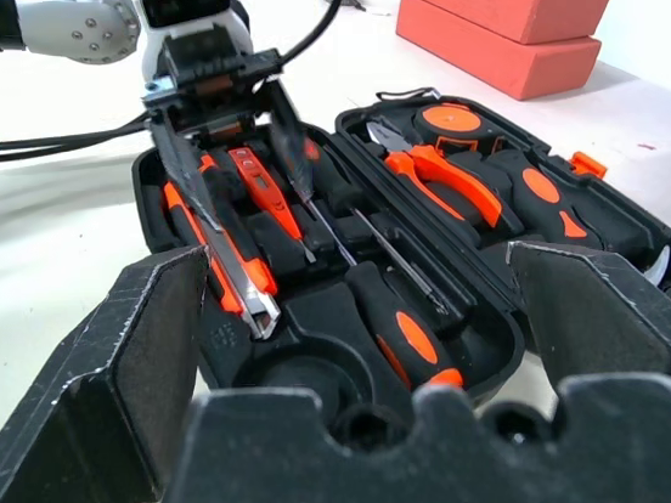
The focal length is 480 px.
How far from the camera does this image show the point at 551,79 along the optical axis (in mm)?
524

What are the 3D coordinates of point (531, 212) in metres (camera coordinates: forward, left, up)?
(0.293, -0.119, 0.024)

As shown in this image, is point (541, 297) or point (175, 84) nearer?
point (541, 297)

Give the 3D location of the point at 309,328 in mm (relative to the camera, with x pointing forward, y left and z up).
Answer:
(222, 12, -36)

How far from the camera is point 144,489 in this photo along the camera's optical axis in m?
0.06

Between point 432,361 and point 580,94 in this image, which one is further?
point 580,94

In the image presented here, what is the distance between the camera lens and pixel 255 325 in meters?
0.22

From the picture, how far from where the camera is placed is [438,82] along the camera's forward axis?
56.2cm

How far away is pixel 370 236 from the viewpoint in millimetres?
270

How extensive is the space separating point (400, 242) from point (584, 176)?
0.15 meters

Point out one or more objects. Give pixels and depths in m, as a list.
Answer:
- slim orange screwdriver (253,184): 0.279 m

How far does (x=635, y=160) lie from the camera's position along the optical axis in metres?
0.47

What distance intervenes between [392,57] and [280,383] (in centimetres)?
51.9

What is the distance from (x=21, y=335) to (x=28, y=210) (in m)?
0.11

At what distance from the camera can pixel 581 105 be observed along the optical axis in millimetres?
567

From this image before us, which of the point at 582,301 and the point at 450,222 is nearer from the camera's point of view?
the point at 582,301

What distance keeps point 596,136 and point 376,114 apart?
27.1 cm

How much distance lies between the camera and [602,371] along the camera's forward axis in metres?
0.07
